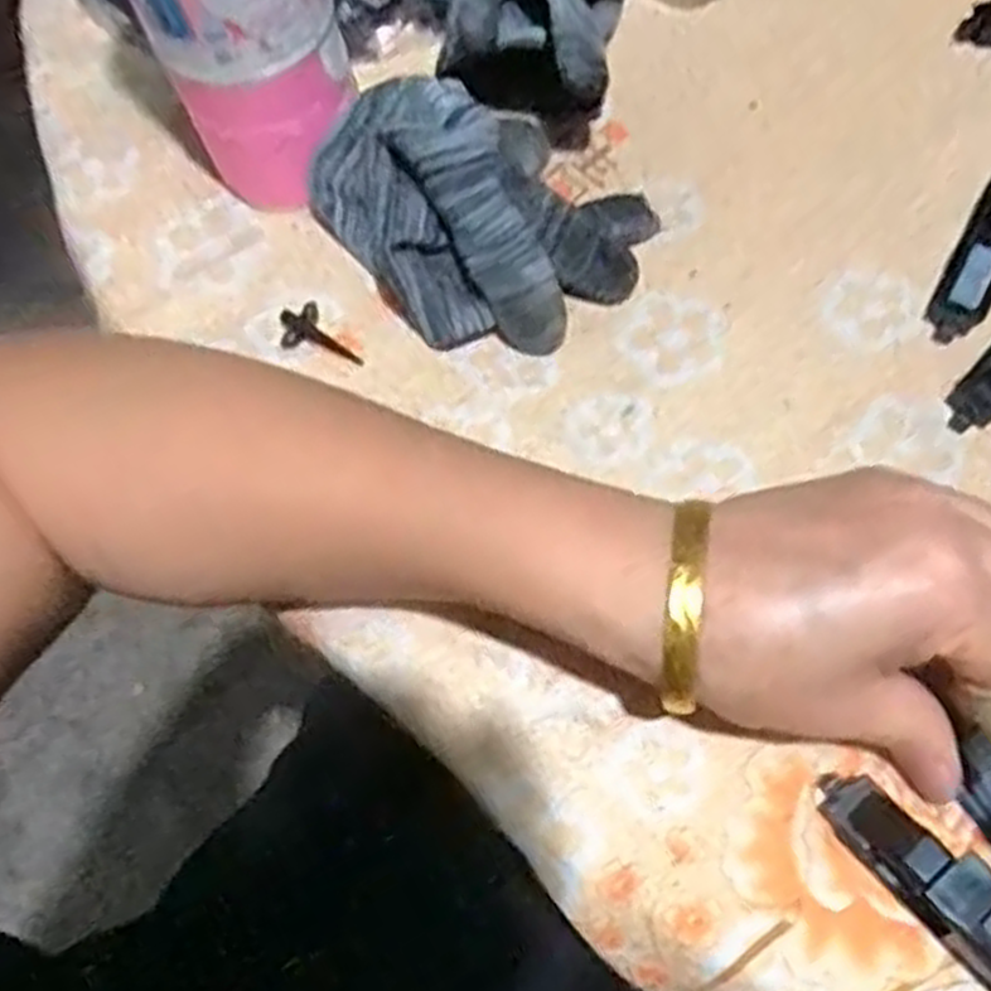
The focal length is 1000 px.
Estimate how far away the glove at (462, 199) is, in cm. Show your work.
Opposite edges: (354, 103), (628, 299)
Actual size ≈ 11.4 cm
Apparent size = √((628 - 354)² + (299 - 103)²) = 337 px
Depth = focal length · actual size / apparent size = 1000 · 11.4 / 337 = 33.8 cm
